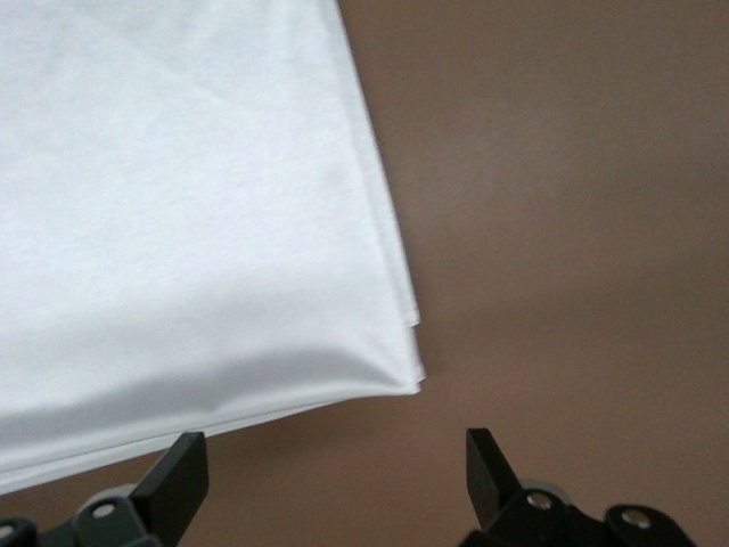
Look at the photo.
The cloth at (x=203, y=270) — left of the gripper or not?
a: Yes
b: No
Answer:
a
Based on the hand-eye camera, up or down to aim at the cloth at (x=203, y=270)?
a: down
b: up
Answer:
b
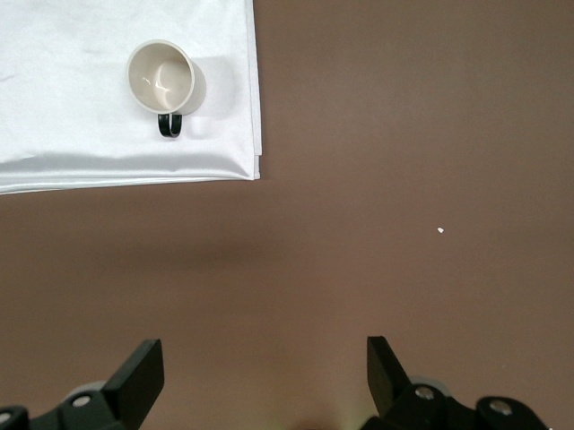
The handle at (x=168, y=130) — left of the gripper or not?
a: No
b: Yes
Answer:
b
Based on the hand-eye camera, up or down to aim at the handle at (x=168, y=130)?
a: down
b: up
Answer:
b
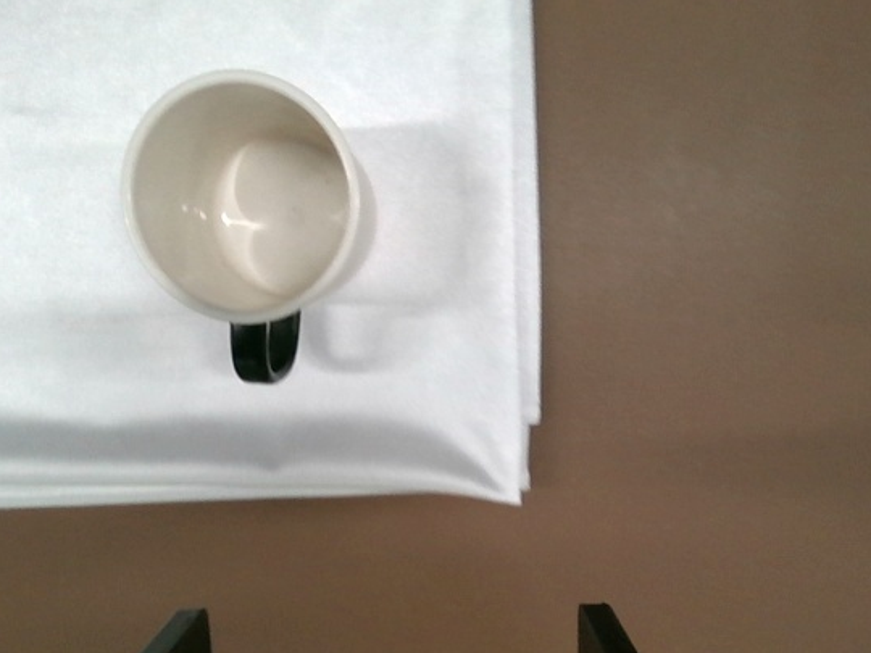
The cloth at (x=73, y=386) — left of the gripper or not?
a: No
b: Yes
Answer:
b
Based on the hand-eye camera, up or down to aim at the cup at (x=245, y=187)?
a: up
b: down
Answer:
a
